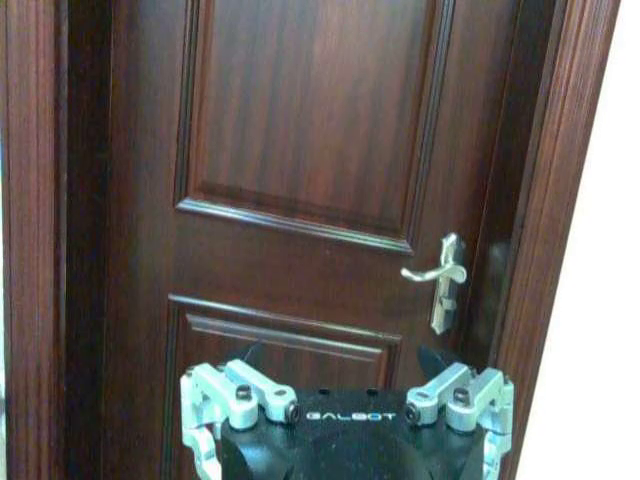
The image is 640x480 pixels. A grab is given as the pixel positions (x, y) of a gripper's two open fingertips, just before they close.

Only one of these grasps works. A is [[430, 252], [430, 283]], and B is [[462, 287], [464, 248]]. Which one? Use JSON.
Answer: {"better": "A", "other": "off_balance"}

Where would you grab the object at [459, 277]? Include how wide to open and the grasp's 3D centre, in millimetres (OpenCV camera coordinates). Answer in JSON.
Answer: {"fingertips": [[429, 284], [430, 252]], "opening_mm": 43, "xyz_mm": [185, 32, 567]}

